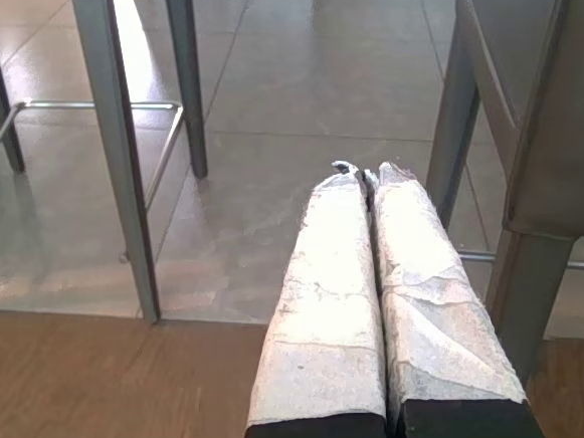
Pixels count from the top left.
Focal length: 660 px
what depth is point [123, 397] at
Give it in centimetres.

It's about 92 cm away.

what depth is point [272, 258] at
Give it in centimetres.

It's about 117 cm away.

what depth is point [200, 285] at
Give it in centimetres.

It's about 110 cm away.

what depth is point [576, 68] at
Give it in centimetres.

It's about 33 cm away.

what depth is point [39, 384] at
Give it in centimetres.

It's about 94 cm away.

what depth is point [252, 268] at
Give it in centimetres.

It's about 114 cm away.

